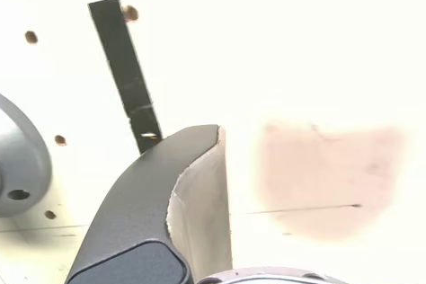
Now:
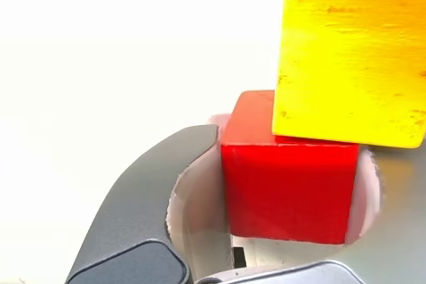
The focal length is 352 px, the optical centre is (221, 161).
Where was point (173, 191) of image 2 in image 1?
moved
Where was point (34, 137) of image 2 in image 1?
out of view
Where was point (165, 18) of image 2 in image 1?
out of view
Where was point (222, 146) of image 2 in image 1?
moved
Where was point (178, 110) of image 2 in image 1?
out of view
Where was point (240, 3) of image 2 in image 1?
out of view
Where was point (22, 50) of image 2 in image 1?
out of view
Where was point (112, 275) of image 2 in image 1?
on the gripper
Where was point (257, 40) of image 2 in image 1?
out of view
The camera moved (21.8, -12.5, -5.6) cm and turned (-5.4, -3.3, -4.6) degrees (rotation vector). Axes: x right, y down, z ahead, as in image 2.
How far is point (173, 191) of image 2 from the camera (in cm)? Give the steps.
In image 1: it moved, so can't triangulate
Estimated depth ≈ 8.5 cm
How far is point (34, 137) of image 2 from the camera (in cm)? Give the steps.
In image 1: out of view, so can't triangulate
Estimated depth ≈ 17.7 cm
